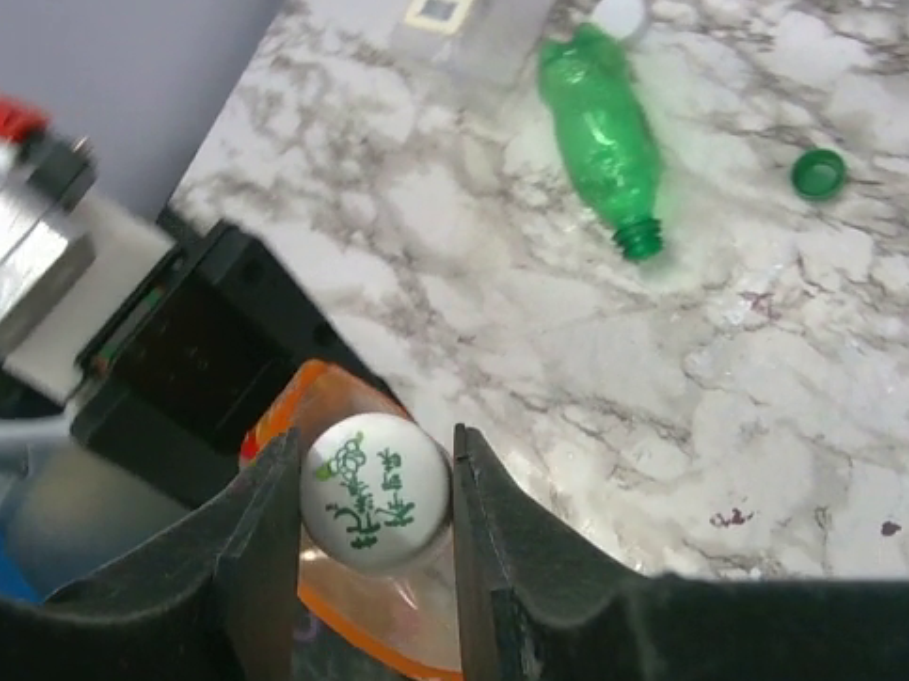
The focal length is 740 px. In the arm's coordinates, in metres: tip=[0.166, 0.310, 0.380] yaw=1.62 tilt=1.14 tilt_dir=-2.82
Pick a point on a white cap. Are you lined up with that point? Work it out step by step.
White cap: at (373, 488)
Where the gripper would land, going straight down: (383, 448)
Offset right in the picture ≈ 0.006 m
Offset up in the picture ≈ -0.007 m
Picture right, in the arm's axes = (cos(yaw), sin(yaw)) = (cos(1.62), sin(1.62)) = (-0.049, 0.999)
Picture up, in the arm's axes = (-sin(yaw), cos(yaw)) = (-0.999, -0.049)
Move = offset right * picture right + offset up * picture up = 0.006 * (-0.049, 0.999) + (-0.007) * (-0.999, -0.049) = (0.007, 0.006) m
Target = tip + move = (0.166, 0.310) + (0.007, 0.006) = (0.173, 0.316) m
Distance to move = sqrt(0.007^2 + 0.006^2) = 0.009 m
Lined up (within 0.02 m)? 0.009 < 0.02, so yes
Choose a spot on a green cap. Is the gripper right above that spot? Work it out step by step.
Green cap: at (819, 175)
Where the gripper would land, going straight down: (383, 448)
Offset right in the picture ≈ 0.084 m
Offset up in the picture ≈ 0.179 m
Picture right, in the arm's axes = (cos(yaw), sin(yaw)) = (cos(1.62), sin(1.62)) = (-0.049, 0.999)
Picture up, in the arm's axes = (-sin(yaw), cos(yaw)) = (-0.999, -0.049)
Move = offset right * picture right + offset up * picture up = 0.084 * (-0.049, 0.999) + 0.179 * (-0.999, -0.049) = (-0.183, 0.075) m
Target = tip + move = (0.166, 0.310) + (-0.183, 0.075) = (-0.017, 0.385) m
Distance to move = sqrt((-0.183)^2 + 0.075^2) = 0.198 m
Lined up (within 0.02 m)? 0.198 >= 0.02, so no
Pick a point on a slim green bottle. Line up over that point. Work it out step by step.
Slim green bottle: at (605, 138)
Where the gripper would land, going straight down: (383, 448)
Offset right in the picture ≈ -0.033 m, ignoring height (the point only appears right of the landing spot because of the viewpoint)
Offset up in the picture ≈ 0.214 m
Picture right, in the arm's axes = (cos(yaw), sin(yaw)) = (cos(1.62), sin(1.62)) = (-0.049, 0.999)
Picture up, in the arm's axes = (-sin(yaw), cos(yaw)) = (-0.999, -0.049)
Move = offset right * picture right + offset up * picture up = -0.033 * (-0.049, 0.999) + 0.214 * (-0.999, -0.049) = (-0.212, -0.043) m
Target = tip + move = (0.166, 0.310) + (-0.212, -0.043) = (-0.046, 0.267) m
Distance to move = sqrt((-0.212)^2 + (-0.043)^2) = 0.216 m
Lined up already (within 0.02 m)? 0.216 >= 0.02, so no
